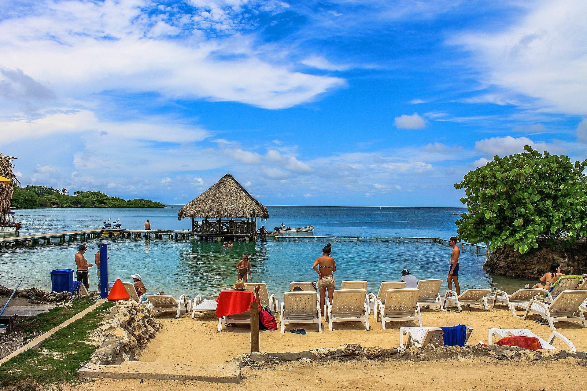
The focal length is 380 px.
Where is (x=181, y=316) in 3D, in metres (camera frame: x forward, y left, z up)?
(8.81, 2.61, -2.82)

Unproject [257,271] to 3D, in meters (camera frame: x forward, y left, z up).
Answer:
(17.28, 1.62, -3.46)

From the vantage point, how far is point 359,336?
7.00 metres

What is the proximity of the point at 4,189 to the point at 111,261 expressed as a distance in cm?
1091

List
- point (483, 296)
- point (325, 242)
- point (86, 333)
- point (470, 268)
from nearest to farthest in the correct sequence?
1. point (86, 333)
2. point (483, 296)
3. point (470, 268)
4. point (325, 242)

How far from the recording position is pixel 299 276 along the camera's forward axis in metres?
15.7

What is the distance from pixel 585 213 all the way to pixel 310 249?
16.2 m

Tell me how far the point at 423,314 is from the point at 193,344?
4984 mm

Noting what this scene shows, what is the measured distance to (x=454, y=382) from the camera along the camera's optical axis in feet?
13.2

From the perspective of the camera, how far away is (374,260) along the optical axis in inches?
839

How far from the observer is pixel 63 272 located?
380 inches

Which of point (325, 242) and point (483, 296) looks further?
point (325, 242)

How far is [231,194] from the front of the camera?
3058 centimetres

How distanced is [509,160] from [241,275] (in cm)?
1141

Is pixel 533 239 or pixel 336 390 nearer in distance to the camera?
pixel 336 390

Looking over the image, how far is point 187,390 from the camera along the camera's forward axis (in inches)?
158

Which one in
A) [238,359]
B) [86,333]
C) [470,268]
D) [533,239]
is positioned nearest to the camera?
[238,359]

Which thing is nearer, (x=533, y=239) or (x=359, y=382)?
(x=359, y=382)

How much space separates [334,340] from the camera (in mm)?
6801

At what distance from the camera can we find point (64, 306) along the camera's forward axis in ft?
24.1

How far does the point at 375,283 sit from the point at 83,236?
91.3 feet

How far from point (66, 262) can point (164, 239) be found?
46.3ft

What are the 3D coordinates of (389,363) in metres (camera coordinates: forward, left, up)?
(4.66, -1.17, -2.06)
